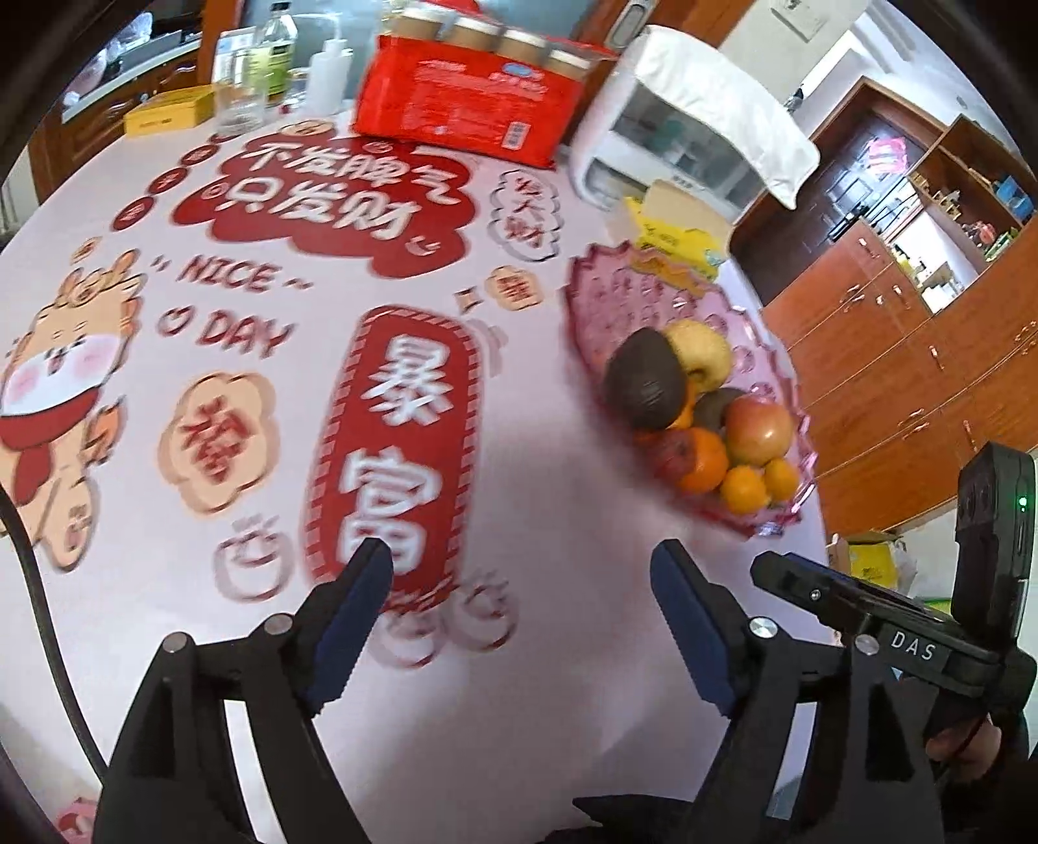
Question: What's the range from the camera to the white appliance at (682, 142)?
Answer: The depth is 37.8 centimetres.

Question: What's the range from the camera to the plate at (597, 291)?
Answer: The depth is 30.4 centimetres.

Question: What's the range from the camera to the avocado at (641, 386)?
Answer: The depth is 22.9 centimetres.

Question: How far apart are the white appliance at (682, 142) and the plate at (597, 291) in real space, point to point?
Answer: Roughly 31.4 centimetres in a straight line.

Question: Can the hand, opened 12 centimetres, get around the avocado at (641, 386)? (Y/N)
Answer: Y

